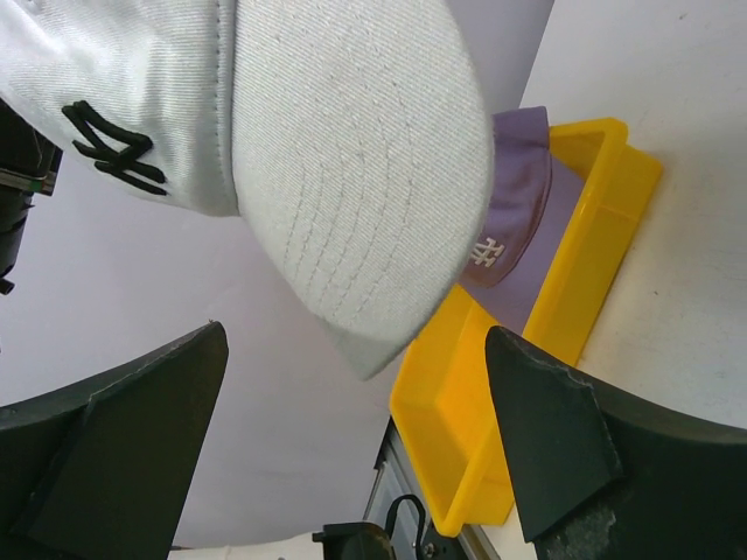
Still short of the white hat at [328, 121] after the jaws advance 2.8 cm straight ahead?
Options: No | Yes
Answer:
No
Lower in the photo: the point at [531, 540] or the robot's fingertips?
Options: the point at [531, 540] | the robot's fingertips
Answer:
the point at [531, 540]
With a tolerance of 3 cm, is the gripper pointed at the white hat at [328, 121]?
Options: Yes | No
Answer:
No
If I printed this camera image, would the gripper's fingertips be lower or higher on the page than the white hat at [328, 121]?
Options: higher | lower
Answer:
lower
